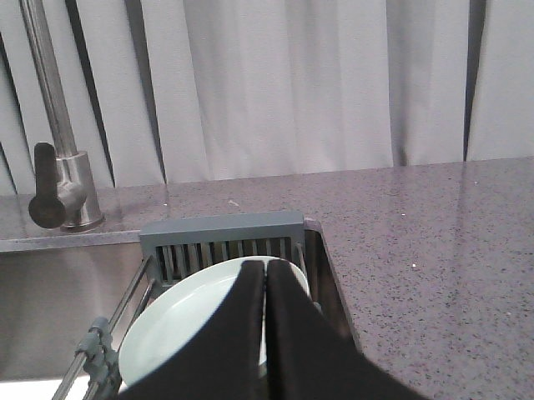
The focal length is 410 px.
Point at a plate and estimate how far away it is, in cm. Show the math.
Position in the image: (178, 312)
Endpoints: (119, 369), (238, 258)
Span in pixels = √((238 − 119)² + (369 − 258)²) = 163 px
Physical span ≈ 16.0 cm
Distance from the camera = focal length × physical span / span in pixels = 410 × 16.0 / 163 = 40.2 cm
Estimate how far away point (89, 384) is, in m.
0.31
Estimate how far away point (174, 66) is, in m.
0.58
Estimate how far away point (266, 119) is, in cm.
61.7
